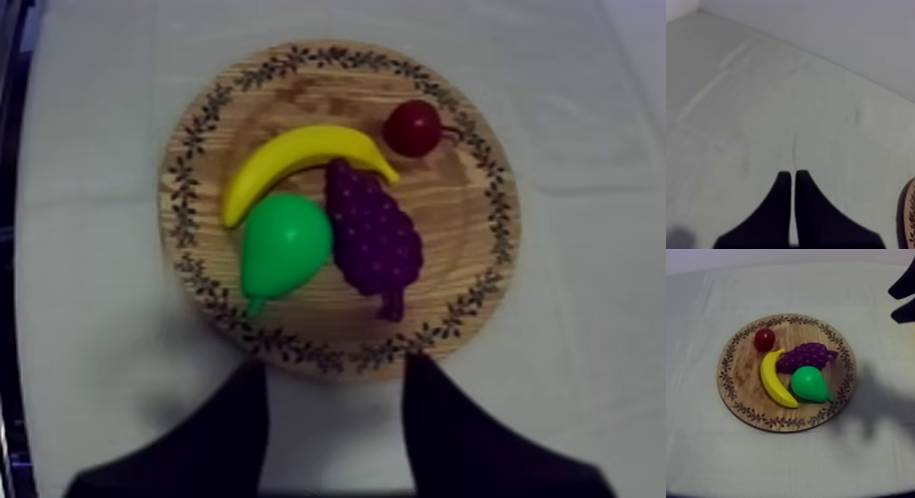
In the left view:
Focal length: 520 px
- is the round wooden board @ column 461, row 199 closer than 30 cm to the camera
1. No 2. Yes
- 1.
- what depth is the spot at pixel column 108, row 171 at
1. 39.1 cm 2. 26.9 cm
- 1.
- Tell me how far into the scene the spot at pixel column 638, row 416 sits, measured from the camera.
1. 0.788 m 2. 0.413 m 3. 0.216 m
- 2.
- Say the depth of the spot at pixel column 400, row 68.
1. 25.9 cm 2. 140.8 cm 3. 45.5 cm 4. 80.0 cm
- 3.
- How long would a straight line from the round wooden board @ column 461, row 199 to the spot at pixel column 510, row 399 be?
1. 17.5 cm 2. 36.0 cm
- 1.
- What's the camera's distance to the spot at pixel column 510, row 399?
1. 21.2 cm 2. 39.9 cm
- 2.
